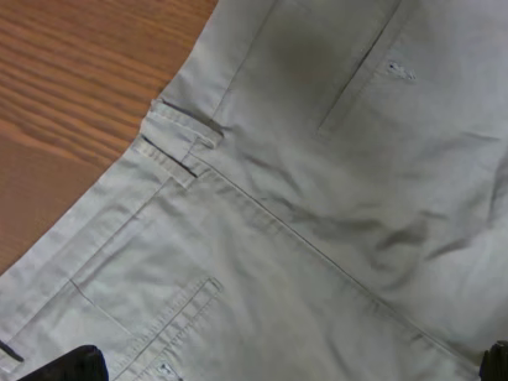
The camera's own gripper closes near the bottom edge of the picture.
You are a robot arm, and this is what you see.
How far are the fingers' ends from the cloth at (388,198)?
Answer:
Approximately 228 millimetres.
